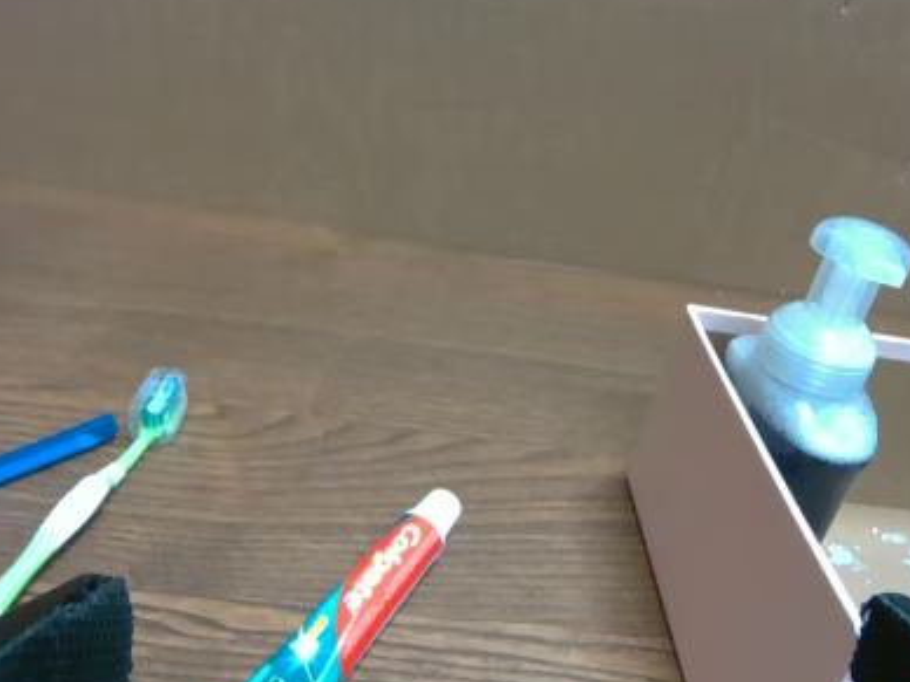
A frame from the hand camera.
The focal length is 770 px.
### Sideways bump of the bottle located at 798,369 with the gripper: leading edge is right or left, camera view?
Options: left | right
right

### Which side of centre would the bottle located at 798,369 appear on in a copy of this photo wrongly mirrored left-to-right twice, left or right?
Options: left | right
right

